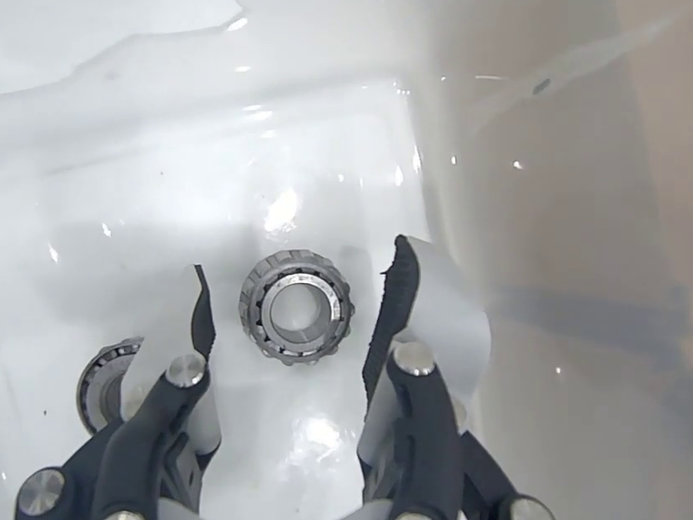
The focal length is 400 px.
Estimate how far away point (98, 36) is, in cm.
12.9
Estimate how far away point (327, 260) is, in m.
0.13
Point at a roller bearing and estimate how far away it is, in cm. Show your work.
Pixel: (293, 311)
Opposite edges: (256, 264), (336, 349)
Size in the image = √((336 − 256)² + (349 − 264)²) = 117 px
True size ≈ 3.8 cm
Distance = focal length × true size / size in the image = 400 × 3.8 / 117 = 13.0 cm
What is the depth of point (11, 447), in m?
0.14
